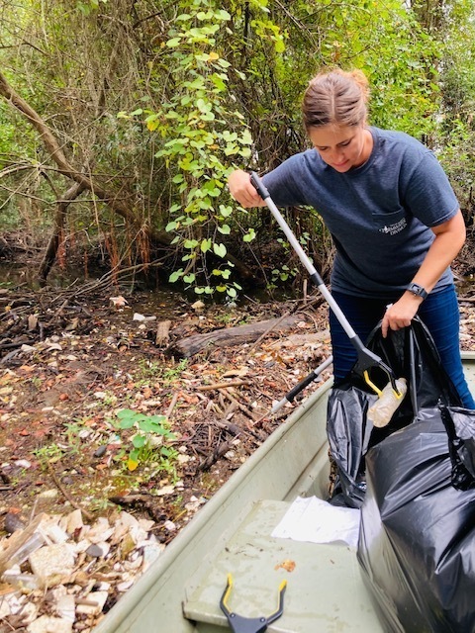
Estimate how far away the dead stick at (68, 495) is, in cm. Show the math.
Edge pixels: (46, 469), (92, 521)
Physical size ≈ 34.1 cm
Apparent size = √((92 − 46)² + (521 − 469)²) = 69 px
Focal length ≈ 510 px
Depth = focal length × physical size ÷ apparent size = 510 × 34.1 ÷ 69 = 252.0 cm
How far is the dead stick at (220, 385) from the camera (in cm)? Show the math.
Edge pixels: (195, 389), (249, 381)
Physical size ≈ 39.2 cm
Apparent size = √((249 − 195)² + (389 − 381)²) = 55 px
Depth = focal length × physical size ÷ apparent size = 510 × 39.2 ÷ 55 = 363.5 cm
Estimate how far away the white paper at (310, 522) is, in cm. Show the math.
Edge pixels: (272, 531), (357, 541)
Physical size ≈ 30.1 cm
Apparent size = √((357 − 272)² + (541 − 531)²) = 86 px
Depth = focal length × physical size ÷ apparent size = 510 × 30.1 ÷ 86 = 178.5 cm
